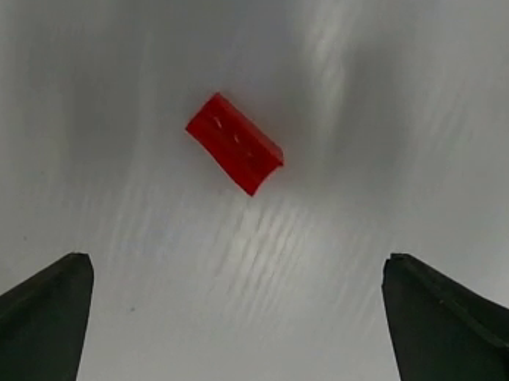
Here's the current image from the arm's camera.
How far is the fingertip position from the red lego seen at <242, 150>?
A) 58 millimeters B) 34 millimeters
A
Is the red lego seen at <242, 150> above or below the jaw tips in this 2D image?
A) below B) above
B
